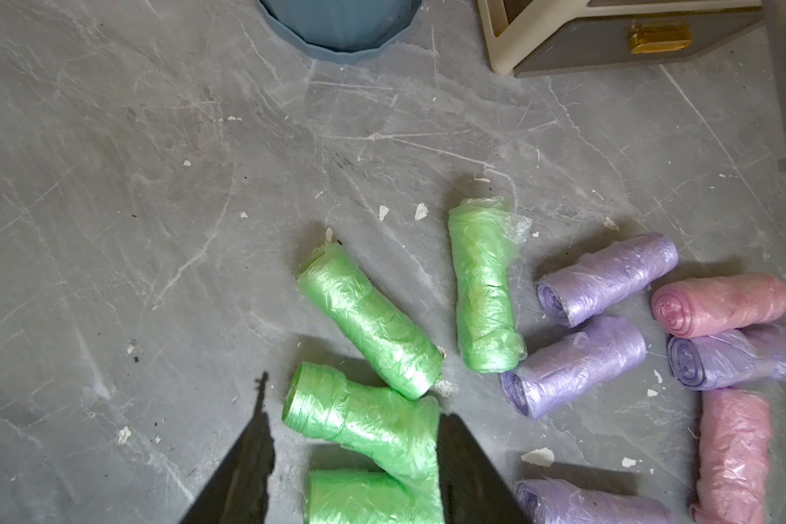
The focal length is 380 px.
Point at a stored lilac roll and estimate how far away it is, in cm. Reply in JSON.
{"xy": [580, 290], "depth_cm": 26.7}
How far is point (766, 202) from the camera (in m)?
0.352
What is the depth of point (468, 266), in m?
0.260
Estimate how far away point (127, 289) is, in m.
0.242
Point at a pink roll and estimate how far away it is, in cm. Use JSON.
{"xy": [735, 425], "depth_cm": 28.3}
